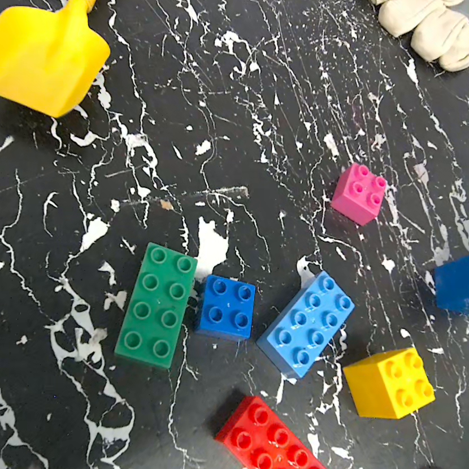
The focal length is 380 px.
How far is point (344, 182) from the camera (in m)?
0.285
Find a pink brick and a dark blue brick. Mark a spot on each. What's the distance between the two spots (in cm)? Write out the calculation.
Pink brick: pixel (359, 192), depth ≈ 28.3 cm
Dark blue brick: pixel (225, 306), depth ≈ 22.8 cm
Offset across the image ≈ 12.5 cm
Depth offset = 28.3 - 22.8 = 5.5 cm
Distance = sqrt(offset across the image^2 + depth offset^2) = sqrt(12.5^2 + 5.5^2) = 13.7 cm
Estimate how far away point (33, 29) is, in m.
0.251
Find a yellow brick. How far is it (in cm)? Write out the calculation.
Pixel: (390, 381)
Edge pixels: (353, 400), (425, 371)
Span in the image = sqrt((425 - 353)^2 + (400 - 371)^2) = 78 px
Actual span ≈ 4.8 cm
Distance from the camera = focal length * actual span / span in the image = 380 * 4.8 / 78 = 23.4 cm
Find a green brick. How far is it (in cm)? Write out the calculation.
Pixel: (157, 306)
Edge pixels: (141, 362), (174, 251)
Span in the image = sqrt((174 - 141)^2 + (362 - 251)^2) = 116 px
Actual span ≈ 6.3 cm
Distance from the camera = focal length * actual span / span in the image = 380 * 6.3 / 116 = 20.6 cm
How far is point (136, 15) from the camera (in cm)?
29.1
